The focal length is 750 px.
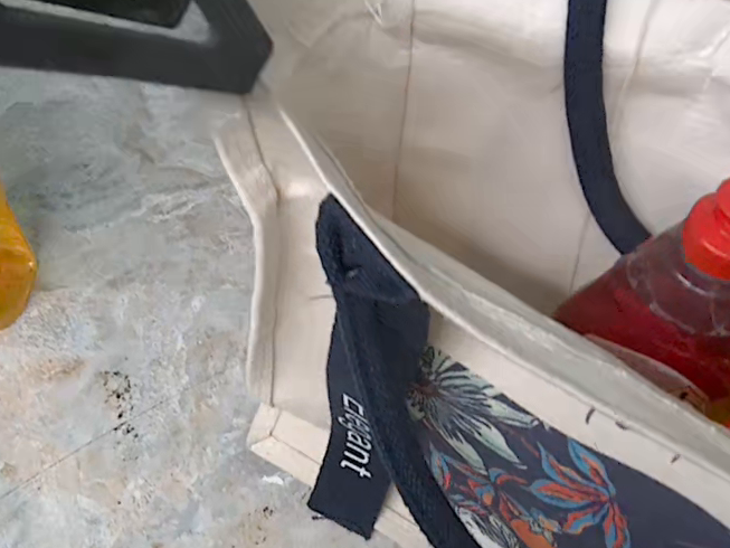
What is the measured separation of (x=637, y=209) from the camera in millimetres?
364

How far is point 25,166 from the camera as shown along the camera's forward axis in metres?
0.526

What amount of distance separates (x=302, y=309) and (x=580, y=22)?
16.0 cm

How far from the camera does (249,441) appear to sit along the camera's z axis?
423 millimetres

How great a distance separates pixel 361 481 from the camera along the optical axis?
38.6cm

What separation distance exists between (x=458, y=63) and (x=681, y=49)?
3.71 inches

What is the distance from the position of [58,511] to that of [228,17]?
300mm

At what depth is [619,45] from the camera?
1.068 ft

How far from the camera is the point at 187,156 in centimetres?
54.3

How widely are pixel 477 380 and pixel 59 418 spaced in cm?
27.3

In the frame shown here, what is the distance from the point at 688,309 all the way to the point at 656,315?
0.012 meters

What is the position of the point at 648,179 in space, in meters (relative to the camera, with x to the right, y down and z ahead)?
(0.135, -0.041, 0.356)

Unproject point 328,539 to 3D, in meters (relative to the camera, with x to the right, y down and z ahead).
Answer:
(-0.018, 0.133, 0.399)

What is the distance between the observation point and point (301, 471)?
16.23 inches

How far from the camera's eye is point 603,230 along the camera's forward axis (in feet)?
1.215

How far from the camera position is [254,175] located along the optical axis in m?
0.264

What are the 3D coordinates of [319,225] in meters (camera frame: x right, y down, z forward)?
(-0.012, -0.013, 0.217)
